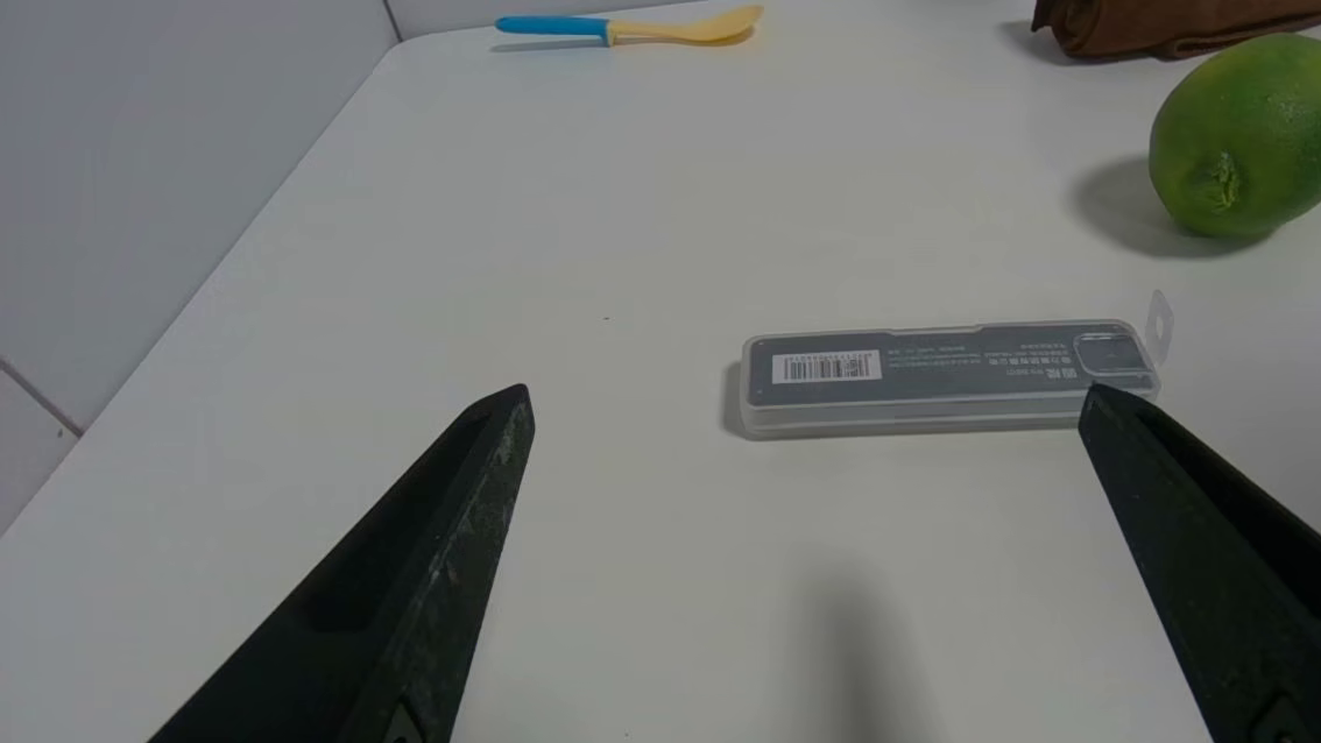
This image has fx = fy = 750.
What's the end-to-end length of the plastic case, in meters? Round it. approx. 0.12 metres
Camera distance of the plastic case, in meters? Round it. approx. 0.23 metres
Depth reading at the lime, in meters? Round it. approx. 0.25 metres
